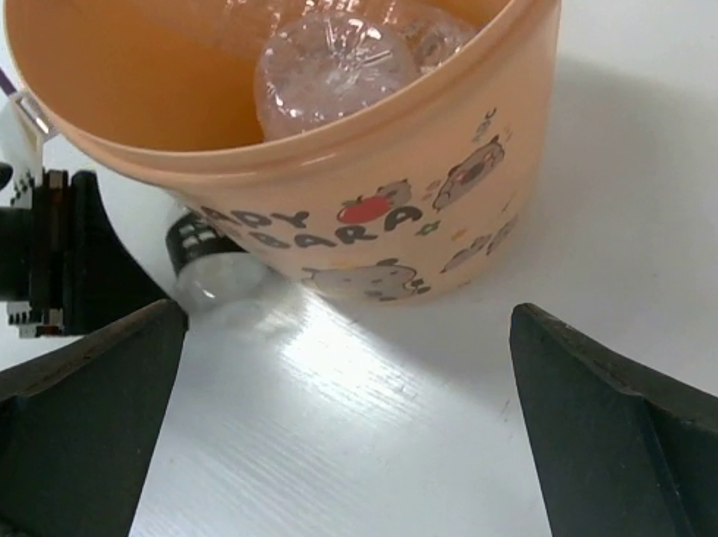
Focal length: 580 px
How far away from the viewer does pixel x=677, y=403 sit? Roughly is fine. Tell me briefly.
3 inches.
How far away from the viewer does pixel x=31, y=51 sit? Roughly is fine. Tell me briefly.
9 inches.
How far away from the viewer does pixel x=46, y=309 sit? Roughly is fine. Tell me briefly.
13 inches.
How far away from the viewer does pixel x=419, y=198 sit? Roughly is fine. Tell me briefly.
9 inches.
